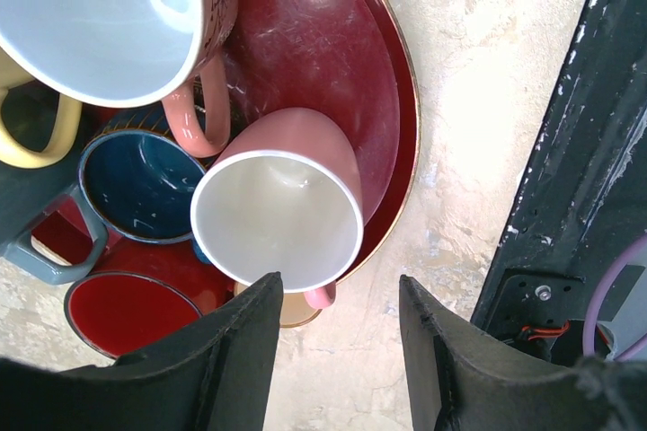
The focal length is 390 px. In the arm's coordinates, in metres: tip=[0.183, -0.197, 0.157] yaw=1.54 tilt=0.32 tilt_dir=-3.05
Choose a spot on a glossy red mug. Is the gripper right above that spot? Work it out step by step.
Glossy red mug: pixel (115, 322)
Going straight down, the gripper lands at: (348, 215)
Offset right in the image: about -0.158 m
Offset up in the image: about -0.097 m
Image right, in the arm's axes = (cos(yaw), sin(yaw)) = (cos(1.54), sin(1.54)) = (0.031, 1.000)
Image up, in the arm's axes = (-sin(yaw), cos(yaw)) = (-1.000, 0.031)
Move = offset right * image right + offset up * image up = -0.158 * (0.031, 1.000) + (-0.097) * (-1.000, 0.031) = (0.092, -0.161) m
Goal = tip + move = (0.183, -0.197) + (0.092, -0.161) = (0.275, -0.358) m
Length of the move = sqrt(0.092^2 + (-0.161)^2) = 0.185 m
Lined up (within 0.02 m)? 0.185 >= 0.02, so no
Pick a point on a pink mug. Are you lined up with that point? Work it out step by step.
Pink mug: pixel (277, 202)
Going straight down, the gripper lands at: (348, 215)
Offset right in the image: about -0.053 m
Offset up in the image: about -0.031 m (as if seen from straight overhead; perspective puts the point's pixel above the landing spot)
Image right, in the arm's axes = (cos(yaw), sin(yaw)) = (cos(1.54), sin(1.54)) = (0.031, 1.000)
Image up, in the arm's axes = (-sin(yaw), cos(yaw)) = (-1.000, 0.031)
Move = offset right * image right + offset up * image up = -0.053 * (0.031, 1.000) + (-0.031) * (-1.000, 0.031) = (0.029, -0.054) m
Goal = tip + move = (0.183, -0.197) + (0.029, -0.054) = (0.212, -0.251) m
Length of the move = sqrt(0.029^2 + (-0.054)^2) = 0.061 m
Lined up (within 0.02 m)? 0.061 >= 0.02, so no
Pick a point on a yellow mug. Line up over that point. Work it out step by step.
Yellow mug: pixel (1, 75)
Going straight down, the gripper lands at: (348, 215)
Offset right in the image: about -0.146 m
Offset up in the image: about 0.065 m
Image right, in the arm's axes = (cos(yaw), sin(yaw)) = (cos(1.54), sin(1.54)) = (0.031, 1.000)
Image up, in the arm's axes = (-sin(yaw), cos(yaw)) = (-1.000, 0.031)
Move = offset right * image right + offset up * image up = -0.146 * (0.031, 1.000) + 0.065 * (-1.000, 0.031) = (-0.070, -0.144) m
Goal = tip + move = (0.183, -0.197) + (-0.070, -0.144) = (0.113, -0.341) m
Length of the move = sqrt((-0.070)^2 + (-0.144)^2) = 0.160 m
Lined up before the move (within 0.02 m)? 0.160 >= 0.02, so no
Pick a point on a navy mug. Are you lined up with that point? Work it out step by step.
Navy mug: pixel (139, 172)
Going straight down, the gripper lands at: (348, 215)
Offset right in the image: about -0.143 m
Offset up in the image: about -0.008 m (as if seen from straight overhead; perspective puts the point's pixel above the landing spot)
Image right, in the arm's axes = (cos(yaw), sin(yaw)) = (cos(1.54), sin(1.54)) = (0.031, 1.000)
Image up, in the arm's axes = (-sin(yaw), cos(yaw)) = (-1.000, 0.031)
Move = offset right * image right + offset up * image up = -0.143 * (0.031, 1.000) + (-0.008) * (-1.000, 0.031) = (0.004, -0.143) m
Goal = tip + move = (0.183, -0.197) + (0.004, -0.143) = (0.187, -0.340) m
Length of the move = sqrt(0.004^2 + (-0.143)^2) = 0.143 m
Lined up (within 0.02 m)? 0.143 >= 0.02, so no
